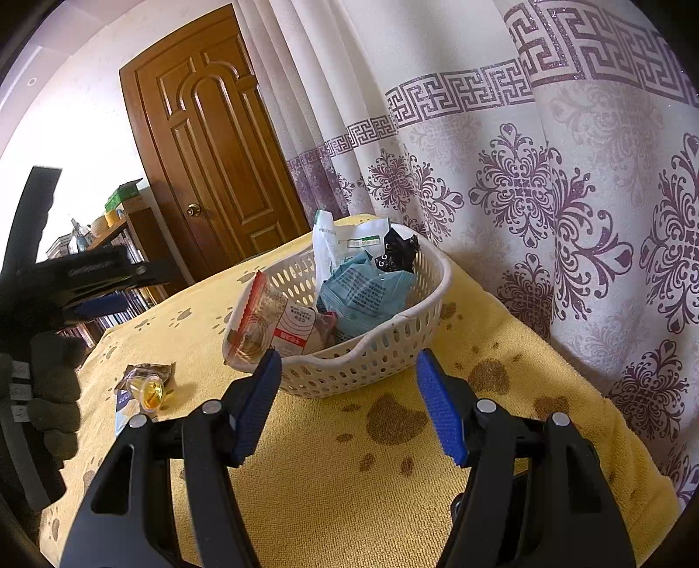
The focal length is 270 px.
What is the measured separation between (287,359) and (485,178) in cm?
27.9

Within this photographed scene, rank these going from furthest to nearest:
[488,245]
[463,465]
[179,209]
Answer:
[179,209]
[488,245]
[463,465]

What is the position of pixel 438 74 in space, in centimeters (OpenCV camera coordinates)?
(9.6, -22.2, 20.5)

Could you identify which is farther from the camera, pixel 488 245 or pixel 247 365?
pixel 488 245

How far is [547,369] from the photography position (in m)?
0.125

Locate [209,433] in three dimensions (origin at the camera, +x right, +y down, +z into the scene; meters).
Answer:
(-0.039, 0.042, 0.061)

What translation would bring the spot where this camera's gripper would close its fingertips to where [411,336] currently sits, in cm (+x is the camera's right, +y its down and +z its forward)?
(3.7, -0.7, 2.4)

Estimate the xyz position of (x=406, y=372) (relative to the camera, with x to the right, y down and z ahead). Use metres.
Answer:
(0.045, 0.065, 0.192)

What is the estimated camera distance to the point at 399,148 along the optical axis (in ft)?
1.697

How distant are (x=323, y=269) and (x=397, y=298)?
122mm

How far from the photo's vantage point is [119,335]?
47.0 centimetres

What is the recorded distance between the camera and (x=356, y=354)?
5.03 inches

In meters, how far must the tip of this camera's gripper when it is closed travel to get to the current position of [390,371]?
0.059

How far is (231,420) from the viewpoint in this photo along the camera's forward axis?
7.1cm

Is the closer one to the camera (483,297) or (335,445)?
(335,445)

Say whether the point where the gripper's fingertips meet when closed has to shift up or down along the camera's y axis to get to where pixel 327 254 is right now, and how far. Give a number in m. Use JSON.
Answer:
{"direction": "up", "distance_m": 0.068}

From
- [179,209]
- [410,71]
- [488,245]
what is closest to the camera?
[410,71]

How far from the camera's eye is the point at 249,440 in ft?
0.240

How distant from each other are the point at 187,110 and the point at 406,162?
1298 millimetres

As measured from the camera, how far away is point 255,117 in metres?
1.133

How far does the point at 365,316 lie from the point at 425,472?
10.6 cm

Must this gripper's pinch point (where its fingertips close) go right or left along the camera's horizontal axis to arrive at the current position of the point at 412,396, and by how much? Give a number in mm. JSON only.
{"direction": "right", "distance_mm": 44}

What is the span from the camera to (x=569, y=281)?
13.1 cm

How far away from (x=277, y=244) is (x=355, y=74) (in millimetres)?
1099

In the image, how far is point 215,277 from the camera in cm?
55.8

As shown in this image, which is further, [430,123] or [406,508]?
[430,123]

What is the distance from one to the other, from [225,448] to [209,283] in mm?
550
